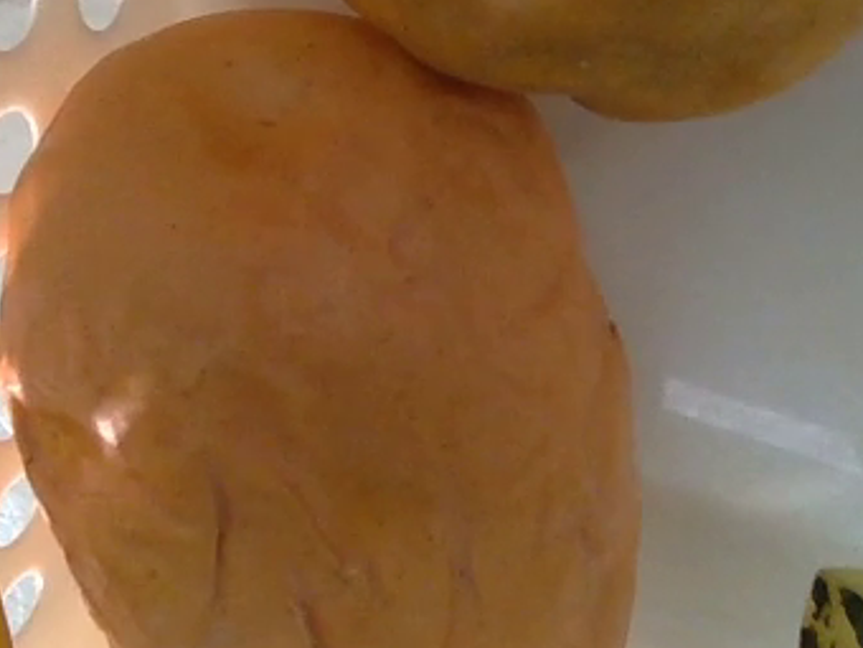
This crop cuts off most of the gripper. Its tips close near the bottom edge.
Input: How should the jaws travel relative to themselves to get to the food at pixel 310,346 in centimetres? Roughly is fine.
Output: 1 cm left, 3 cm up, 0 cm forward
